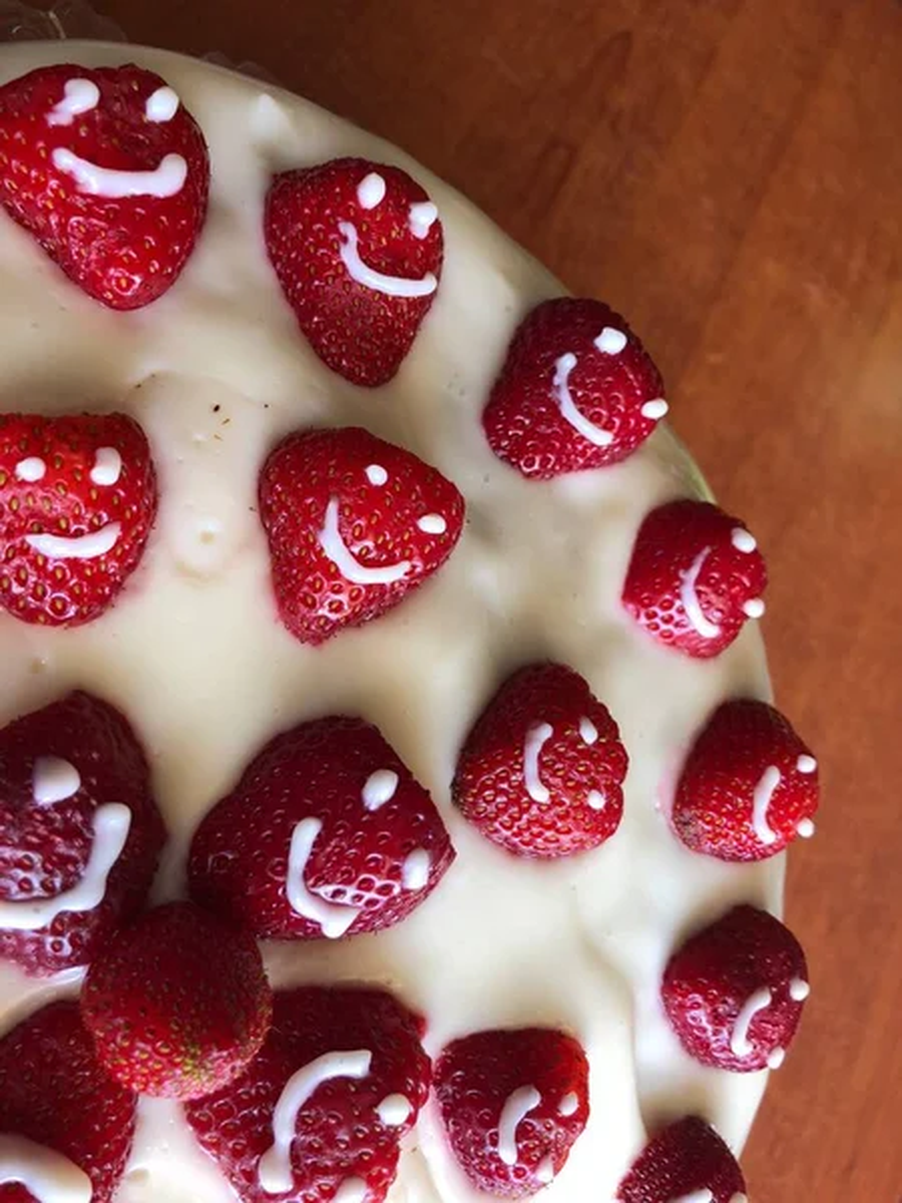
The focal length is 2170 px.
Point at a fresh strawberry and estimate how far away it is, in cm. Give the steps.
Location: (321, 837)
Edge pixels: (189, 877), (433, 805)
Span in the image = √((433 − 189)² + (877 − 805)²) = 254 px
Physical span ≈ 3.6 cm
Depth = focal length × physical span ÷ span in the image = 2170 × 3.6 ÷ 254 = 30.8 cm
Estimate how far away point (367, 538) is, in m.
0.312
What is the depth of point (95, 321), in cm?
31.7
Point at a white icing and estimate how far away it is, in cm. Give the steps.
Location: (123, 179)
Edge pixels: (57, 169), (183, 181)
Span in the image = √((183 − 57)² + (181 − 169)²) = 127 px
Physical span ≈ 1.8 cm
Depth = focal length × physical span ÷ span in the image = 2170 × 1.8 ÷ 127 = 30.8 cm
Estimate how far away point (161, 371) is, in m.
0.319
